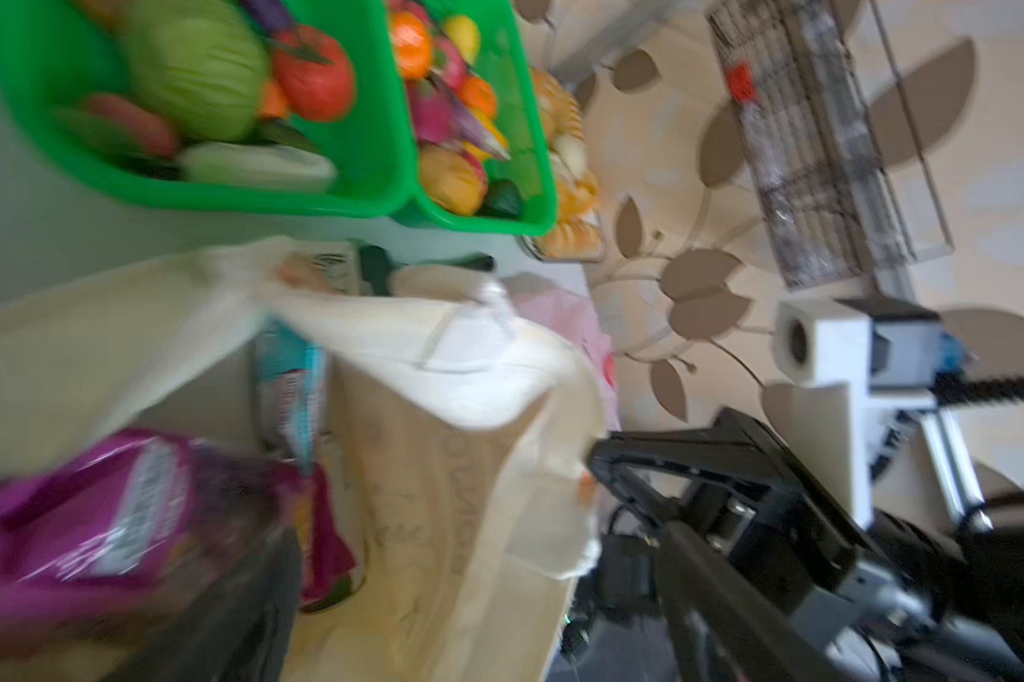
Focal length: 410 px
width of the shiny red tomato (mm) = 65
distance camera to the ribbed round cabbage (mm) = 284
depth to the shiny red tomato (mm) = 370
